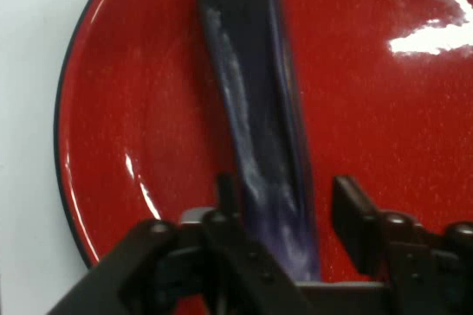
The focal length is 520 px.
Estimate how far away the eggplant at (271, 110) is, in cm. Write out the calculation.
Physical size ≈ 3.4 cm
Endpoints: (227, 120), (301, 105)
Apparent size = √((301 − 227)² + (120 − 105)²) = 76 px
Distance = focal length × physical size / apparent size = 520 × 3.4 / 76 = 23.3 cm
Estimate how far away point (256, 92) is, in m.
0.239
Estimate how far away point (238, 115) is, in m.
0.238
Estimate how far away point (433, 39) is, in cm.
24.0
